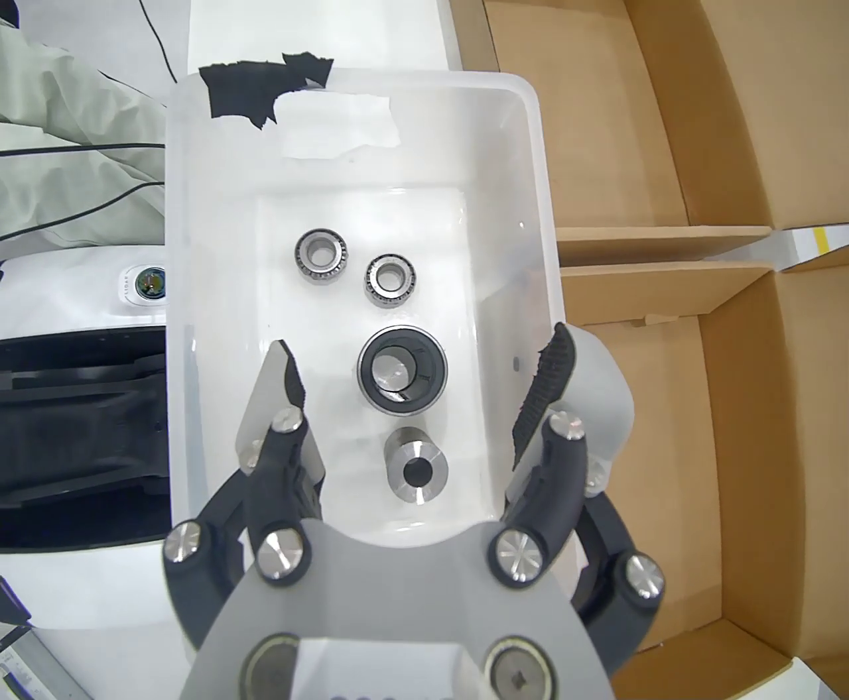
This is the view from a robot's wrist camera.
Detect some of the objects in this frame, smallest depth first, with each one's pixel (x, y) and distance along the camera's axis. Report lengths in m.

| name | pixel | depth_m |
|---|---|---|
| black ring bushing | [428, 384] | 0.185 |
| metal cylinder | [417, 470] | 0.191 |
| metal roller bearing | [320, 254] | 0.242 |
| metal cylinder | [402, 370] | 0.244 |
| metal roller bearing | [391, 279] | 0.249 |
| translucent plastic bin | [373, 201] | 0.254 |

